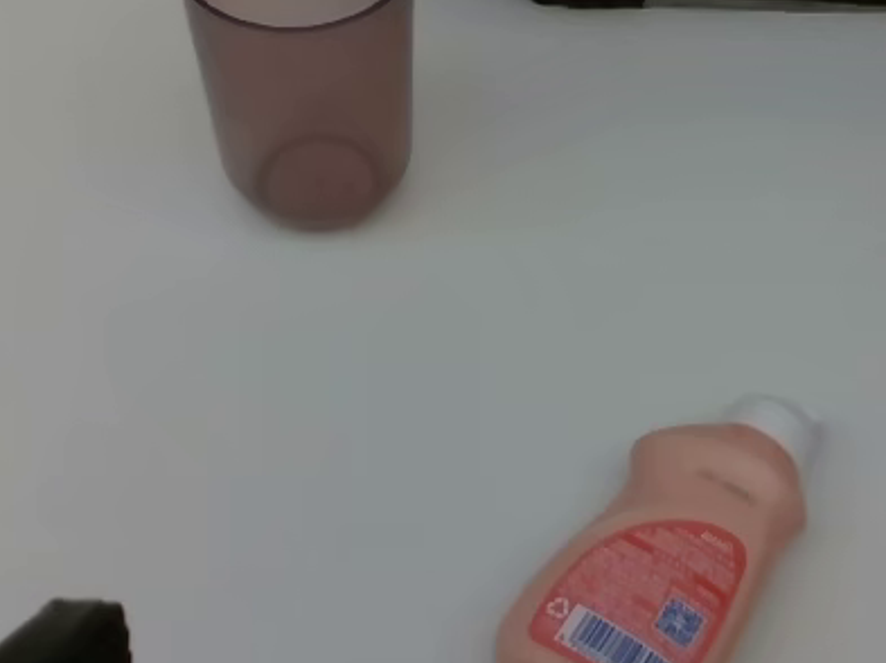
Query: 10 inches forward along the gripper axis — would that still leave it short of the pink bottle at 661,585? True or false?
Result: False.
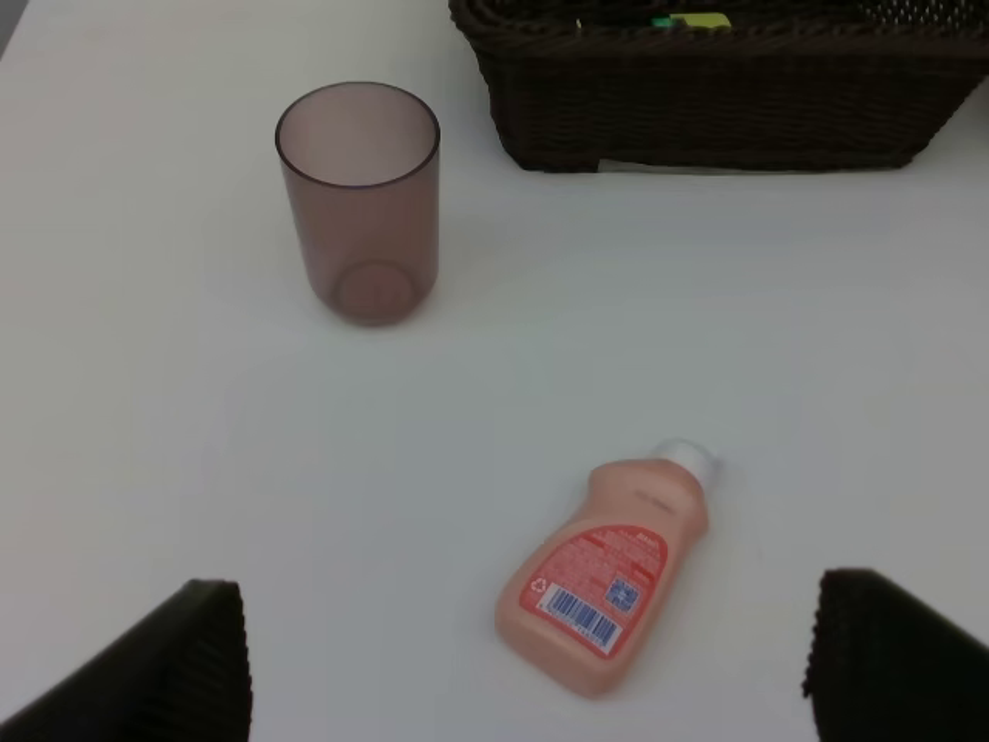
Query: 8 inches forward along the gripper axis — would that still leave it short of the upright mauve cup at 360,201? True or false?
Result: True.
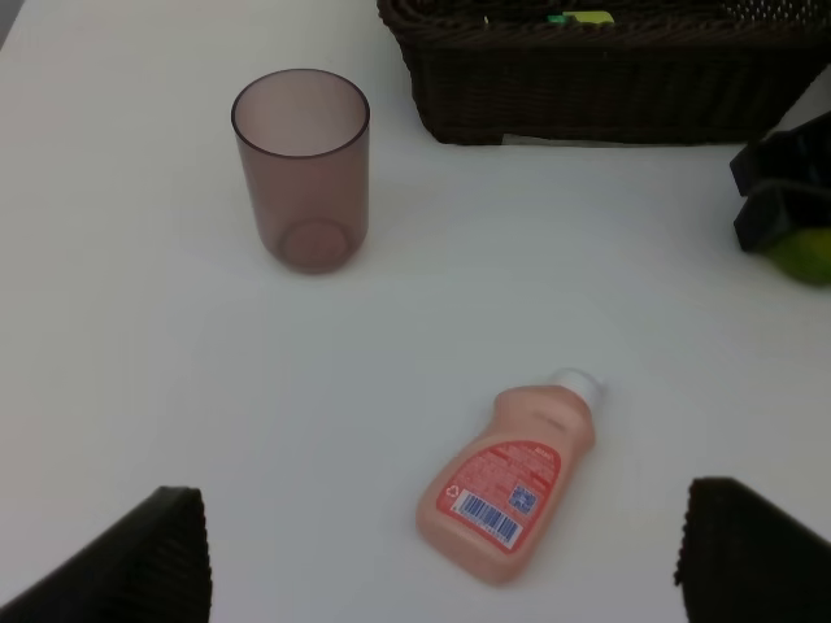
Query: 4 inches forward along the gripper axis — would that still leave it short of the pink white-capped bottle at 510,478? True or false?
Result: True.
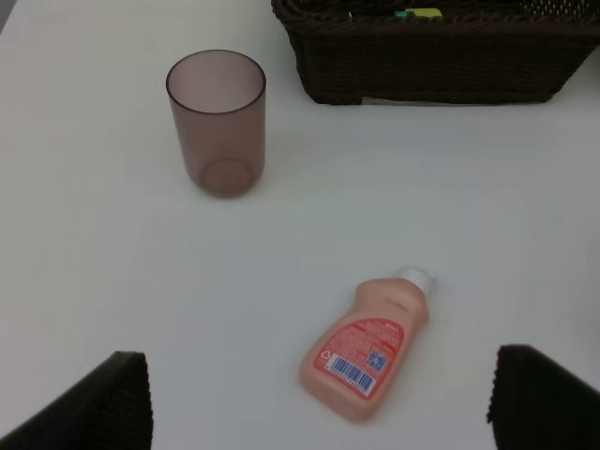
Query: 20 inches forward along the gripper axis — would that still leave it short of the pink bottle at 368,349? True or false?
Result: False.
